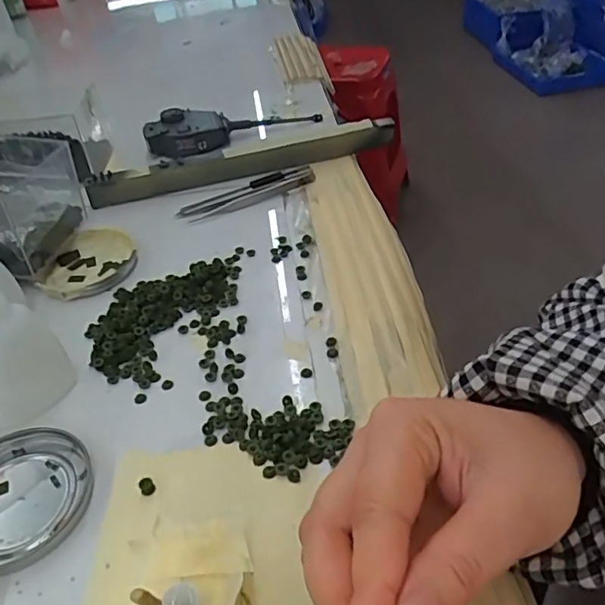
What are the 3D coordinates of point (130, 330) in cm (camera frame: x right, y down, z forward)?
(-11.7, 1.9, 38.0)

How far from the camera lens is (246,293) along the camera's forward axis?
1.357 feet

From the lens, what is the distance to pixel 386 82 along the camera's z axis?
1.69m

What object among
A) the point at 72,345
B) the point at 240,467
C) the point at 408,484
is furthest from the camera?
the point at 72,345

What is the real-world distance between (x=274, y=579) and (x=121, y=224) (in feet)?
1.08

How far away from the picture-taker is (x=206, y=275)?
1.374 feet

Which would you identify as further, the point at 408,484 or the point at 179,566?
the point at 179,566

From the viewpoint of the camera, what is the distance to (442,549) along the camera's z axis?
6.67 inches

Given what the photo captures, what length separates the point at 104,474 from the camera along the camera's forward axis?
303mm

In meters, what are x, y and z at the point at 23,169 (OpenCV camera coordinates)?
(-0.226, -0.108, 0.454)

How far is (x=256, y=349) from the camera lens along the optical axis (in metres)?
0.37

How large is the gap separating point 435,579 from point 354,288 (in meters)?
0.25

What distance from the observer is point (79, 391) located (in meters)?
0.35

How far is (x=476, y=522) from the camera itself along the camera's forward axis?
6.96 inches

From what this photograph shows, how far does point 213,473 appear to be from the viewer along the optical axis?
0.986 feet

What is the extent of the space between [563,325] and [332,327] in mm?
145

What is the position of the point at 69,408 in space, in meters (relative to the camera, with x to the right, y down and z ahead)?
(-0.141, 0.064, 0.339)

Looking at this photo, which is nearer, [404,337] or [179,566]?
[179,566]

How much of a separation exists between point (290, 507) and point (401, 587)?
0.13m

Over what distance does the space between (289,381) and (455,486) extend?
0.16 meters

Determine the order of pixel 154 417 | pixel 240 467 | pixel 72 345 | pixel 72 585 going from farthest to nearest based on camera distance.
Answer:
pixel 72 345 → pixel 154 417 → pixel 240 467 → pixel 72 585

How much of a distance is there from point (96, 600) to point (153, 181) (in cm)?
36.3

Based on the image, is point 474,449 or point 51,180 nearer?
point 474,449
